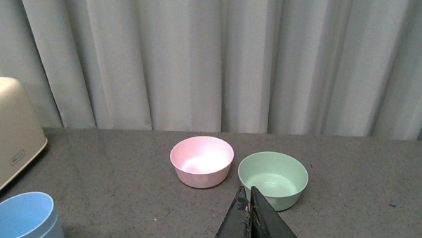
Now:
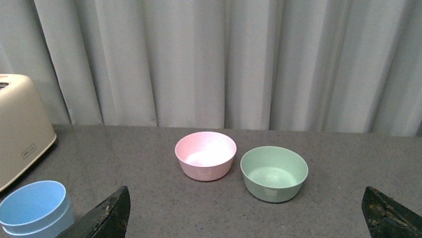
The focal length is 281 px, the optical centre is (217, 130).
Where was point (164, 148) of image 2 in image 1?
[159, 153]
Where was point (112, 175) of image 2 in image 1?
[105, 182]
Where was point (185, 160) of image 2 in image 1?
[181, 166]
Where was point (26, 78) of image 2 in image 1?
[15, 81]
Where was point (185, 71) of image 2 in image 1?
[180, 73]
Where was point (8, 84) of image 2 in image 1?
out of view
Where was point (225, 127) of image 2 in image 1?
[222, 131]
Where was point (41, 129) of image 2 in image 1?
[31, 134]
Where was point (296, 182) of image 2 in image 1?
[296, 189]
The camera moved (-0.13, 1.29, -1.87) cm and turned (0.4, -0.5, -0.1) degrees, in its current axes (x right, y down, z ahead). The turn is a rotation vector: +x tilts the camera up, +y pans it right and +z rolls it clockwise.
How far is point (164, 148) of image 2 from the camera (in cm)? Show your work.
Match in image 1: (159, 153)
Lens distortion: small
Without the rotation = (159, 153) rotated by (-0.4, 0.5, 0.1) degrees = (161, 155)
Disparity in y = 155 - 148 = 7 px, too small to triangulate
Estimated depth: about 62.6 cm
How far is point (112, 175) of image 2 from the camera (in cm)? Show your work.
Match in image 1: (105, 182)
Lens distortion: small
Without the rotation = (105, 182) rotated by (-0.4, 0.5, 0.1) degrees = (108, 184)
Disparity in y = 184 - 175 = 9 px, too small to triangulate
Estimated depth: about 54.8 cm
